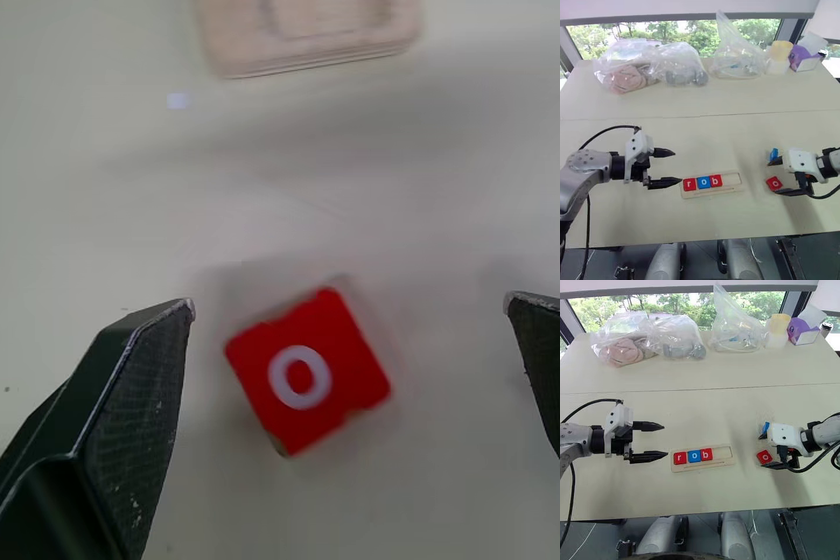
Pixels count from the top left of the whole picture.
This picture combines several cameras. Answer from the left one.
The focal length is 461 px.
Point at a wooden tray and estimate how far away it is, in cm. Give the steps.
Location: (307, 33)
Endpoints: (201, 39), (415, 39)
Size in pixels = 415 - 201 = 214 px
Real size ≈ 5.7 cm
Distance = focal length × real size / size in pixels = 461 × 5.7 / 214 = 12.3 cm
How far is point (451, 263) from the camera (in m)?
0.113
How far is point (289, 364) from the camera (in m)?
0.103
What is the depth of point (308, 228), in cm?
11.5
